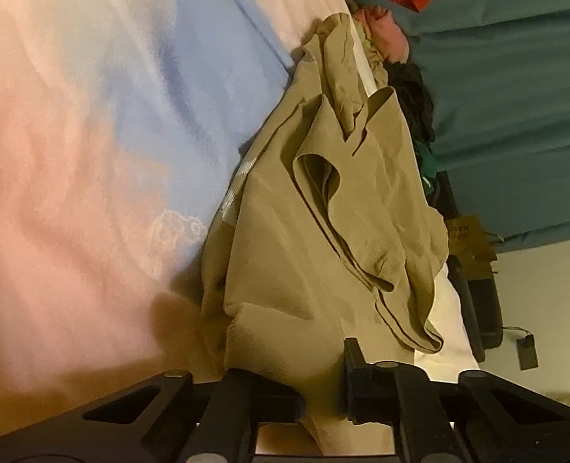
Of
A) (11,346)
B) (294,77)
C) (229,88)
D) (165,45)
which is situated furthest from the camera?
(294,77)

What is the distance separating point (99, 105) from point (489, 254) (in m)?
1.778

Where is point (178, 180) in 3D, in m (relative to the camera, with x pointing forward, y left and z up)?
(0.131, 0.036, 0.017)

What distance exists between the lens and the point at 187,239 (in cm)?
13.1

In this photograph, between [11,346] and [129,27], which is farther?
[129,27]

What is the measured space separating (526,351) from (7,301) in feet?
6.149

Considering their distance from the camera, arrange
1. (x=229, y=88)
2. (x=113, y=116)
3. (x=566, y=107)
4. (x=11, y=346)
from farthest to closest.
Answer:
(x=566, y=107) → (x=229, y=88) → (x=113, y=116) → (x=11, y=346)

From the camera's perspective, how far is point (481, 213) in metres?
1.804

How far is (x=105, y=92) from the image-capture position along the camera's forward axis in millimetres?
106

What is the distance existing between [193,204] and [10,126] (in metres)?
0.071

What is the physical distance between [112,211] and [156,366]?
47mm

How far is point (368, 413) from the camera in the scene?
93mm

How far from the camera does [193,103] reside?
0.145 meters

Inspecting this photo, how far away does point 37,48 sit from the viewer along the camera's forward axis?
0.275 ft

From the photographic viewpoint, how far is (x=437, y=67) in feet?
4.507

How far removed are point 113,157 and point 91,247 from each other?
2.8cm

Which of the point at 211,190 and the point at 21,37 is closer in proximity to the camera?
the point at 21,37

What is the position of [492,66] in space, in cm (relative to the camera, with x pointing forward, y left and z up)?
(131.0, -79.3, 66.0)

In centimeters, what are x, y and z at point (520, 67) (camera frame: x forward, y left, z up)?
(127.6, -90.6, 66.4)

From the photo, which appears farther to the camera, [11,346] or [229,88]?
[229,88]

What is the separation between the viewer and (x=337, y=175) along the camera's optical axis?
0.219 m

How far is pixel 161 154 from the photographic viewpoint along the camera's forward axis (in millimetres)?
125

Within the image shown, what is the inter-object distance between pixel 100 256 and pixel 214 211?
5.6 cm
